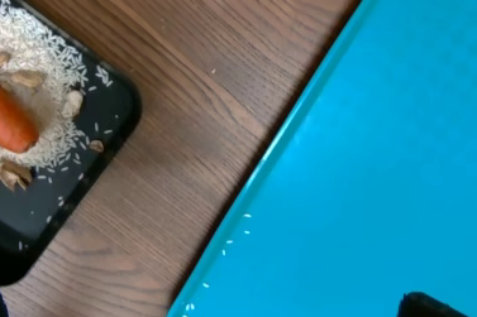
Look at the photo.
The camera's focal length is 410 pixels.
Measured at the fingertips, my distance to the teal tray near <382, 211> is 0.301 meters.
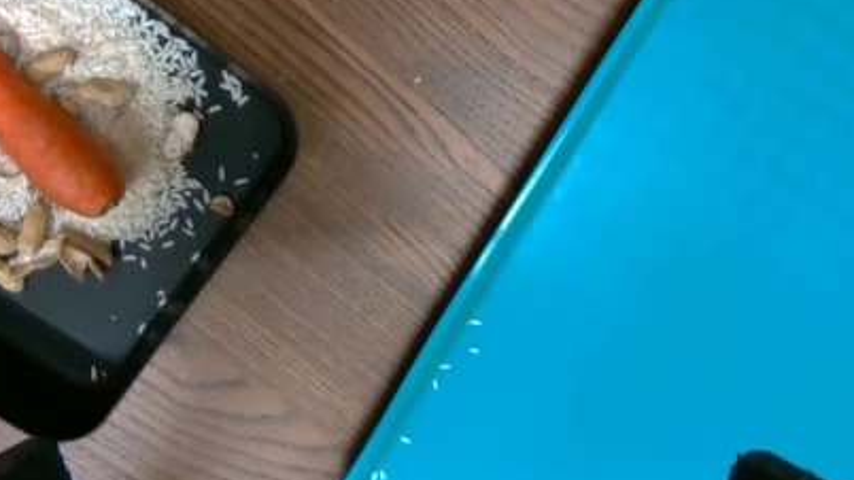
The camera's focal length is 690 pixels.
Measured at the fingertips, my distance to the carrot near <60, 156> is 0.237 meters.
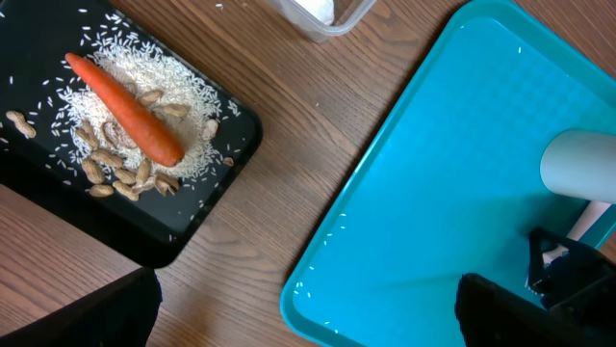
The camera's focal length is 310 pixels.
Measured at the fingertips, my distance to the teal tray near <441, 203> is 0.296 meters.
